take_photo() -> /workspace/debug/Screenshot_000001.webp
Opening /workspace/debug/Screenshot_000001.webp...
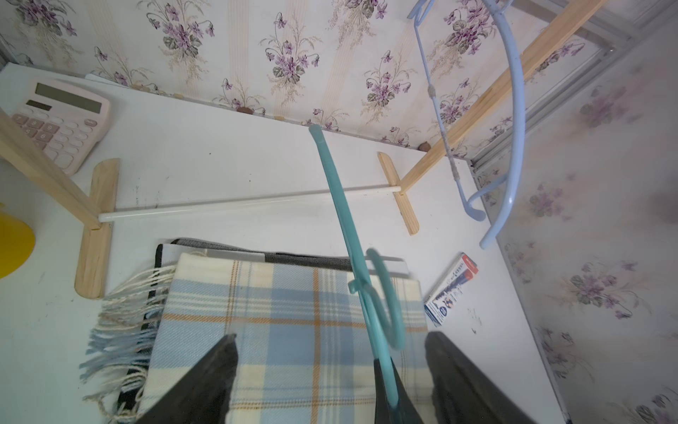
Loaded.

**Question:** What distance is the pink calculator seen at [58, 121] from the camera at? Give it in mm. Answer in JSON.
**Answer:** {"value_mm": 397}

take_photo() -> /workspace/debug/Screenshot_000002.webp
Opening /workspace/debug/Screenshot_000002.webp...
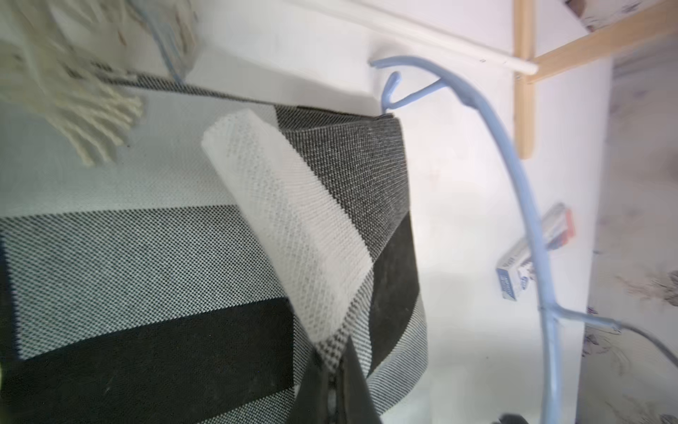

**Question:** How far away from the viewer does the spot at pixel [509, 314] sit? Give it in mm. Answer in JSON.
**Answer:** {"value_mm": 343}

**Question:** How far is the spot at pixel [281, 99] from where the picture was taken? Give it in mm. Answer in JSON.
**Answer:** {"value_mm": 197}

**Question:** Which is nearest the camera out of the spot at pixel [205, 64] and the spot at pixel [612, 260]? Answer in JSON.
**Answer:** {"value": "spot at pixel [205, 64]"}

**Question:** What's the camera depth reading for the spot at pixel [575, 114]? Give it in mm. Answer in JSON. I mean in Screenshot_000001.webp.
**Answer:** {"value_mm": 589}

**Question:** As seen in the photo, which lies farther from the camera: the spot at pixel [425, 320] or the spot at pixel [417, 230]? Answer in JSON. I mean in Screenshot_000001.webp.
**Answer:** {"value": "spot at pixel [417, 230]"}

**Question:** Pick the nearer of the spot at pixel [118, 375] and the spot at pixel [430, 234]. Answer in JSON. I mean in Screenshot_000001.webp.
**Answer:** {"value": "spot at pixel [118, 375]"}

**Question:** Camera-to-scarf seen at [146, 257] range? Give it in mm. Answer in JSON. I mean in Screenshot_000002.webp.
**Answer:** {"value_mm": 156}

